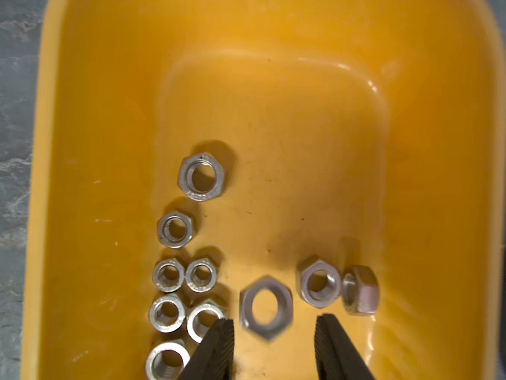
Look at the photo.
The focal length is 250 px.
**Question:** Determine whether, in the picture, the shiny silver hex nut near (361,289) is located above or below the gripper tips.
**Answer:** Above.

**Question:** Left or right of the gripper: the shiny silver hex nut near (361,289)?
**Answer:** Right.

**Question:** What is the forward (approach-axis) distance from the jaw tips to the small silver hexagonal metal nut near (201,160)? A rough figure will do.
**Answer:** 7 cm.

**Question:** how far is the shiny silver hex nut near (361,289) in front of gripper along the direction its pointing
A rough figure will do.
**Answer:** 4 cm.

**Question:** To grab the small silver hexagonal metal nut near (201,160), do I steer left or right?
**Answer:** Left.

